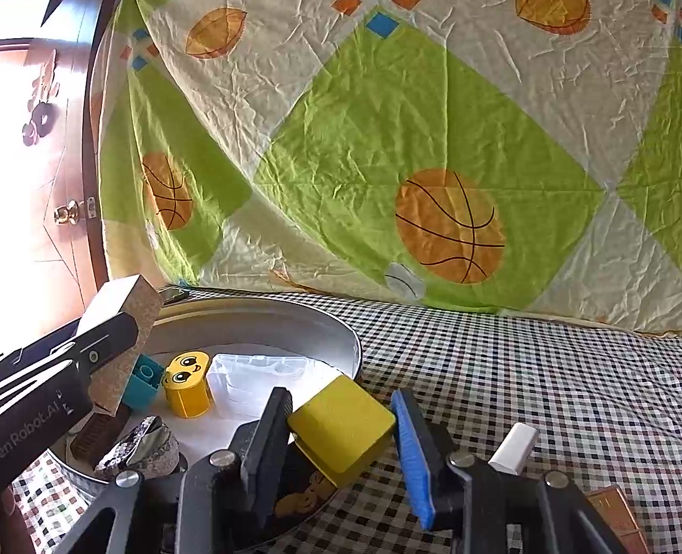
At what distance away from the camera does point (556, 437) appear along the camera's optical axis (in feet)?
0.669

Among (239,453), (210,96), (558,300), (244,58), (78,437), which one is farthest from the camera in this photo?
(210,96)

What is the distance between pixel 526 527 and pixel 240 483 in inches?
2.91

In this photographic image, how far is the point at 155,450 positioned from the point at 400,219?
0.397 meters

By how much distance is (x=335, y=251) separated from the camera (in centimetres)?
51.3

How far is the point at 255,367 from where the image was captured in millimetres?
231

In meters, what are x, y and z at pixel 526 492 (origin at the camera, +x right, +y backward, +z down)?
(0.048, -0.059, 0.053)

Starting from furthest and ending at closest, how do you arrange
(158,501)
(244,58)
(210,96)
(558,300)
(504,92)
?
(210,96)
(244,58)
(558,300)
(504,92)
(158,501)

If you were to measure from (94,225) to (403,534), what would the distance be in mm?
876

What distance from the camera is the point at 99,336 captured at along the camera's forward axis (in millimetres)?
117

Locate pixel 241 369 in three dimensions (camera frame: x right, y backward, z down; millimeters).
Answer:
(-76, -232, 69)

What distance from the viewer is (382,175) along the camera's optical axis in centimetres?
43.8

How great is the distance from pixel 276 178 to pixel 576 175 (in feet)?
1.463

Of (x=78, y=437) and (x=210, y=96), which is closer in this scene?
(x=78, y=437)

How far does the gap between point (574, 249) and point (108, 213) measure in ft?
2.947

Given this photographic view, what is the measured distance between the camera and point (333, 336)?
299mm

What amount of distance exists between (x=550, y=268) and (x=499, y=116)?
0.222 metres

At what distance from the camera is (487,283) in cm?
43.7

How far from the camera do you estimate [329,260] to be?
525mm

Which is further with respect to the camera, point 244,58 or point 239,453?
point 244,58

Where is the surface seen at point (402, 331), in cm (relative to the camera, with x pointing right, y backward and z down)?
(8.0, -41.7, 7.1)

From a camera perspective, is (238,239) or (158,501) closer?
(158,501)

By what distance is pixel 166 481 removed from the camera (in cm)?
6.3
